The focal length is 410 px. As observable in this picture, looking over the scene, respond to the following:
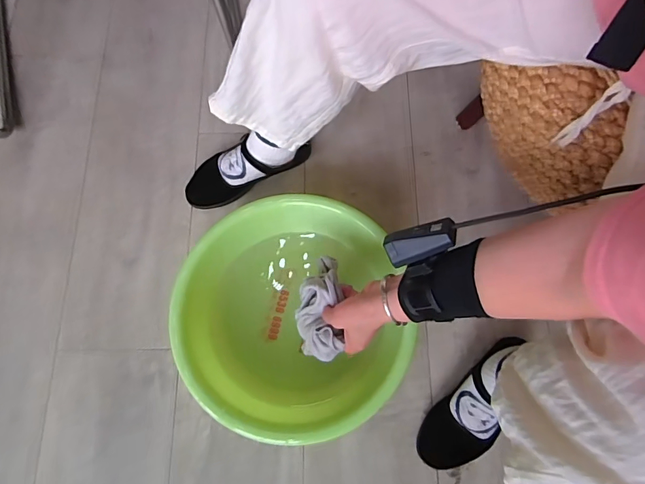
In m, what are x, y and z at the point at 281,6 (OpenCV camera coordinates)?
(-0.040, -0.228, 0.402)

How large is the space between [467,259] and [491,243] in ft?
0.090

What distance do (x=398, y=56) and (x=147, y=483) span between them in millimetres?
666

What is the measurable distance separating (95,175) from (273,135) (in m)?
0.378

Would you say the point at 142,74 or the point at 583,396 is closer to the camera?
the point at 583,396

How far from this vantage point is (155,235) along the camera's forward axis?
727mm

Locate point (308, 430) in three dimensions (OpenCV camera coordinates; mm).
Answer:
(-19, 249, 547)

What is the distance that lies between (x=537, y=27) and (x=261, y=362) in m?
0.543

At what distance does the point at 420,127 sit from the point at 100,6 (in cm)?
72.6

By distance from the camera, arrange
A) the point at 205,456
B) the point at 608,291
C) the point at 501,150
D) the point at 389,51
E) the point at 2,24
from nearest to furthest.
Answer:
the point at 608,291 < the point at 389,51 < the point at 501,150 < the point at 205,456 < the point at 2,24

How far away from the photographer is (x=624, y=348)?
0.285 m

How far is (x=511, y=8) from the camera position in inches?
14.83

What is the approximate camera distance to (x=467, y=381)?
0.614m

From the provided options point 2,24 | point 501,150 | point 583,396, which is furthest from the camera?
point 2,24

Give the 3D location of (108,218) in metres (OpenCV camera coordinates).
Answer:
(-0.377, -0.042, 0.733)

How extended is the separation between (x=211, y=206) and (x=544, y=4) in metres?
0.546

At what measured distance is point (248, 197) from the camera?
0.737 meters

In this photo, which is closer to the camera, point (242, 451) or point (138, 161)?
point (242, 451)

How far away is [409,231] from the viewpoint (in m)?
0.421

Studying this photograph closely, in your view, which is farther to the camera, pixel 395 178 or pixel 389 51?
pixel 395 178

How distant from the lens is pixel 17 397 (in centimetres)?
63.7

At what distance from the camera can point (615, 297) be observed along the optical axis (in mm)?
270

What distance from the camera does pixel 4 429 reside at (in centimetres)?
62.6
